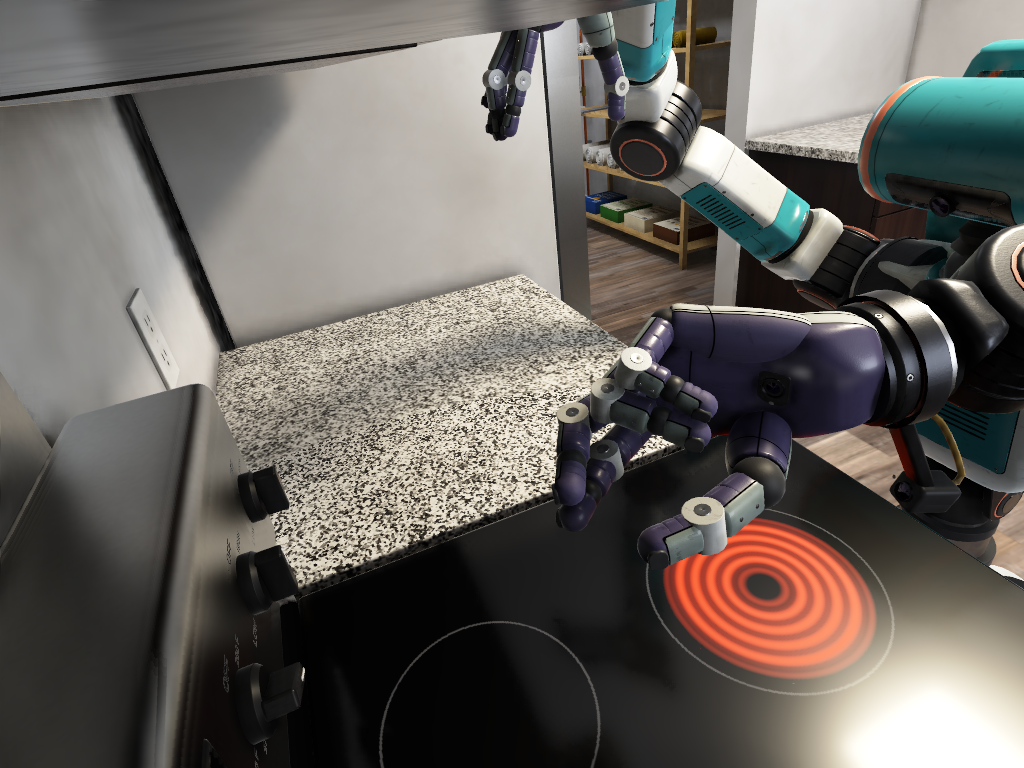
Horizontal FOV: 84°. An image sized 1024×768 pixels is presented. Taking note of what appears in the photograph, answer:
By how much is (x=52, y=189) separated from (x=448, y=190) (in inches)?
26.90

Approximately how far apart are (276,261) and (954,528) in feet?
3.90

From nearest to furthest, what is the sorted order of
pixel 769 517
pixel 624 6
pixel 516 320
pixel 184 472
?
pixel 624 6, pixel 184 472, pixel 769 517, pixel 516 320

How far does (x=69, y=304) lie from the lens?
0.49 metres

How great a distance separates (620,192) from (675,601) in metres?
4.64

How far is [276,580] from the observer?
336 mm

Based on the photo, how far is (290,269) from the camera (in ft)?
3.48

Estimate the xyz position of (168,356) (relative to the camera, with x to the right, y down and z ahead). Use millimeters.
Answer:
(-430, -34, 711)

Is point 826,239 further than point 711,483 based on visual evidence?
Yes

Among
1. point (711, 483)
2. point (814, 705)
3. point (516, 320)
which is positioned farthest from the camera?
point (516, 320)

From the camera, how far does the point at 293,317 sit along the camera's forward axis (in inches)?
43.30

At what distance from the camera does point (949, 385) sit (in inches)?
9.63

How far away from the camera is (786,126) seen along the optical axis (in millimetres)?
2293

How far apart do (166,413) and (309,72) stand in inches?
30.95

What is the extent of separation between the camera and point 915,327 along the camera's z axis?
24.4 cm

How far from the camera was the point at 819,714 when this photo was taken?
39.0 cm

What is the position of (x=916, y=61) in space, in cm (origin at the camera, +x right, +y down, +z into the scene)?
(168.4, -134.3, 236.4)

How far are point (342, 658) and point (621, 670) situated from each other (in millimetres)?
228

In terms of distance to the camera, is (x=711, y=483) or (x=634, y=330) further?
(x=634, y=330)

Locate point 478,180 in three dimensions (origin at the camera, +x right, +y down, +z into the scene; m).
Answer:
(-0.066, -0.402, 1.123)

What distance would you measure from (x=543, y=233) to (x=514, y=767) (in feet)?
3.37

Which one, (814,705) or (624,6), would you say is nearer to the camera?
(624,6)

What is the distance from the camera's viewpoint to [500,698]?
1.399 ft
